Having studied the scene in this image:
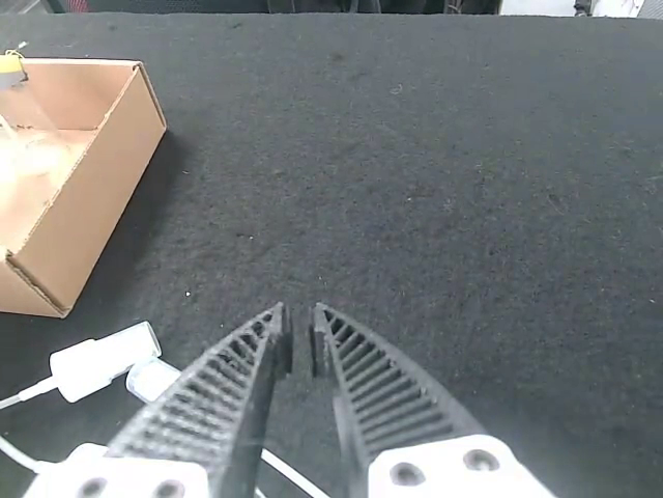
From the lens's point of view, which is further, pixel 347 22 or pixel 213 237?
pixel 347 22

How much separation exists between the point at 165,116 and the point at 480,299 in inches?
11.80

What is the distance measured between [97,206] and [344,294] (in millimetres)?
172

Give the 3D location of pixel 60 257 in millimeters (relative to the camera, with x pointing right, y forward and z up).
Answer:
(-154, 275, -7)

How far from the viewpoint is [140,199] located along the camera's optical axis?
13.72 inches

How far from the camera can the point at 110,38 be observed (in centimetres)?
49.1

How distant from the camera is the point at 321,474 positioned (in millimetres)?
226

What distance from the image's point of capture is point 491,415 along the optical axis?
236 millimetres

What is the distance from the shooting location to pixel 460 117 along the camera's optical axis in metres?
0.38

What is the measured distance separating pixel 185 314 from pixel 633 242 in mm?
281

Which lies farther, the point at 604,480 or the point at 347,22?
the point at 347,22

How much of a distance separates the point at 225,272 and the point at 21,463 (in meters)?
0.14

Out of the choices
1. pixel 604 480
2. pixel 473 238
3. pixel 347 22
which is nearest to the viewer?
pixel 604 480

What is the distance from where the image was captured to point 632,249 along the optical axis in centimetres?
28.9

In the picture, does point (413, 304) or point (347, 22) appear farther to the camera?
point (347, 22)

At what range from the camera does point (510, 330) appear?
26.3 centimetres

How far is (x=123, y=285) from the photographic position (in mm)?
302

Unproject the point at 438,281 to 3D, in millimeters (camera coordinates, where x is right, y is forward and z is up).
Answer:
(70, 286, -22)

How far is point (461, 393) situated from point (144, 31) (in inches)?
18.50

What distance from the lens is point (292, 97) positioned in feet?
1.34

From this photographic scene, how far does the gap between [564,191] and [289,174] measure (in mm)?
194

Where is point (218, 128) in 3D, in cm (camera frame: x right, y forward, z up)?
(-8.8, 39.1, 9.8)

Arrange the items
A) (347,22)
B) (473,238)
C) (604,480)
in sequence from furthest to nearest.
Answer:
(347,22)
(473,238)
(604,480)
